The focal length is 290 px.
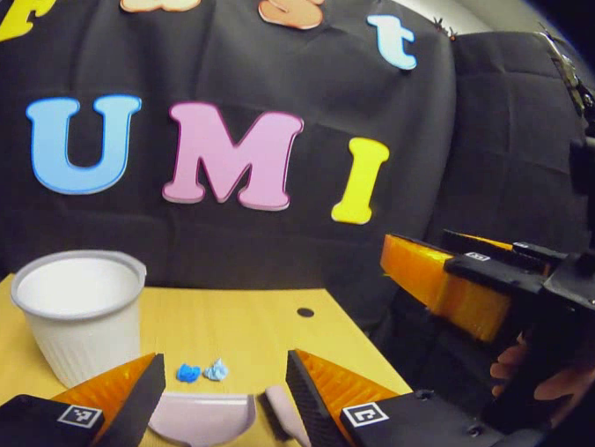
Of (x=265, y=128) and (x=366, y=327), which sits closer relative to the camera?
(x=265, y=128)

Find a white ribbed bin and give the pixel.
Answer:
(82, 315)

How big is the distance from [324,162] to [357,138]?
0.366 ft

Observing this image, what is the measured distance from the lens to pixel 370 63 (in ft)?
2.049

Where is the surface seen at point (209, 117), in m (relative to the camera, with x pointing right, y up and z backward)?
(-0.166, 0.246, -0.514)

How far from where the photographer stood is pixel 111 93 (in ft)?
1.354

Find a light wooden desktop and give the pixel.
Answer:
(240, 324)

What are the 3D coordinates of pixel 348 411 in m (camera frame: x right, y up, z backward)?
(0.022, -0.067, -0.072)

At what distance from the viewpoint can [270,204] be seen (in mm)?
646

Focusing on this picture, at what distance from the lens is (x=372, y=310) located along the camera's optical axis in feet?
3.133

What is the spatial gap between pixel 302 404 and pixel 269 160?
0.566 m

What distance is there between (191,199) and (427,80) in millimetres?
791

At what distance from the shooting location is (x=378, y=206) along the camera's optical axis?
0.768 m

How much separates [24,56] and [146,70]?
1.042ft

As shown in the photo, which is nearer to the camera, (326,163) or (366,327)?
(326,163)

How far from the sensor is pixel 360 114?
654mm

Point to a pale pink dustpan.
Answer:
[198, 425]

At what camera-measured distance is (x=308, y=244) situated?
2.407 ft

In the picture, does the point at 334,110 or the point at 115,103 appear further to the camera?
the point at 334,110

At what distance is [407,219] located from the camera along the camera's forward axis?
2.768 feet
